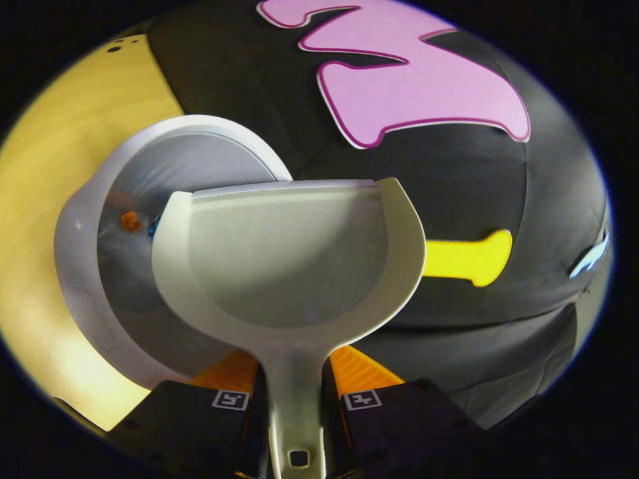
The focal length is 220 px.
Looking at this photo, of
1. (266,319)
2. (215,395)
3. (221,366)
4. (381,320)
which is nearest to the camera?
(215,395)

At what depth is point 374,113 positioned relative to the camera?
20.2cm

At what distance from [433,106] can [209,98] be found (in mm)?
315

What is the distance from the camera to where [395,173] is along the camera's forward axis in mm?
256

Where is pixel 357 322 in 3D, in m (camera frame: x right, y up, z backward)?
(0.029, -0.067, -0.142)

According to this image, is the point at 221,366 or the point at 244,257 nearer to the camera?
the point at 221,366

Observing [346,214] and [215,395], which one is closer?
[215,395]

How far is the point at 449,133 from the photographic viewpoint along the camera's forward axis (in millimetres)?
186

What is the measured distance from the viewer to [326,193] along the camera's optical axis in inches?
7.45

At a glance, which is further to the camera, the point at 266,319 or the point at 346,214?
the point at 346,214

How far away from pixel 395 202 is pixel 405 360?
50.5 centimetres

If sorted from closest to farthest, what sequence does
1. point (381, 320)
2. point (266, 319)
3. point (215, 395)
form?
1. point (215, 395)
2. point (381, 320)
3. point (266, 319)

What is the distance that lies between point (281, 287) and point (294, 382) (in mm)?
91

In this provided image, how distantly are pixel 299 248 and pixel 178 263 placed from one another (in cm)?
10.6

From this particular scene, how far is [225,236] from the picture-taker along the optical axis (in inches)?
6.81

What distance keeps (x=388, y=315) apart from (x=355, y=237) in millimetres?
82

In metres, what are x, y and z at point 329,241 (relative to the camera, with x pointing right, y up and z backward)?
(0.008, -0.002, -0.183)

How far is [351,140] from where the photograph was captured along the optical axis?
9.38 inches

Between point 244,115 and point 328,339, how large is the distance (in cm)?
32.8

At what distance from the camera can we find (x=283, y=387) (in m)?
0.086

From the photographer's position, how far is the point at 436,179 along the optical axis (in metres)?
0.239

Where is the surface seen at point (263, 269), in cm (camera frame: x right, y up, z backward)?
(-4.6, -2.8, -17.1)

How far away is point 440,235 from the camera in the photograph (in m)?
0.298
